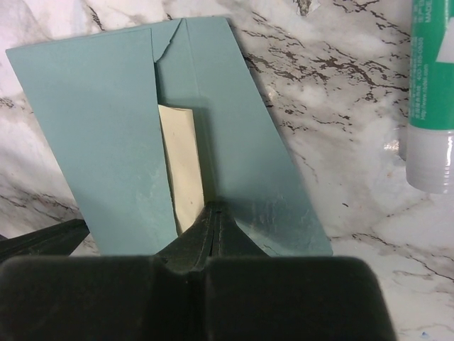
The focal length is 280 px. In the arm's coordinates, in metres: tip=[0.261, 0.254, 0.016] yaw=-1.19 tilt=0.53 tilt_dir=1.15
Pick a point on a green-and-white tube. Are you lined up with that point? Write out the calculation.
Green-and-white tube: at (430, 127)
Spot straight below the gripper: (218, 207)
Gap right in the image ≈ 0.078 m
Gap up in the image ≈ 0.060 m
Image right, in the arm's axes = (cos(yaw), sin(yaw)) = (cos(-1.19), sin(-1.19)) = (0.372, -0.928)
Image up, in the arm's axes = (-sin(yaw), cos(yaw)) = (0.928, 0.372)
Move = gap right × image right + gap up × image up = 0.078 × (0.372, -0.928) + 0.060 × (0.928, 0.372) = (0.085, -0.050) m
Target = tip + move = (0.261, 0.254) + (0.085, -0.050) = (0.346, 0.204) m
Distance to move = √(0.085² + (-0.050)²) = 0.099 m
Lined up (within 0.02 m)? 0.099 ≥ 0.02, so no
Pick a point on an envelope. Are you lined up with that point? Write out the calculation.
Envelope: at (95, 89)
Spot straight below the gripper: (218, 207)
Gap right in the image ≈ -0.065 m
Gap up in the image ≈ 0.058 m
Image right, in the arm's axes = (cos(yaw), sin(yaw)) = (cos(-1.19), sin(-1.19)) = (0.372, -0.928)
Image up, in the arm's axes = (-sin(yaw), cos(yaw)) = (0.928, 0.372)
Move = gap right × image right + gap up × image up = -0.065 × (0.372, -0.928) + 0.058 × (0.928, 0.372) = (0.030, 0.082) m
Target = tip + move = (0.261, 0.254) + (0.030, 0.082) = (0.291, 0.336) m
Distance to move = √(0.030² + 0.082²) = 0.087 m
Lined up (within 0.02 m)? 0.087 ≥ 0.02, so no
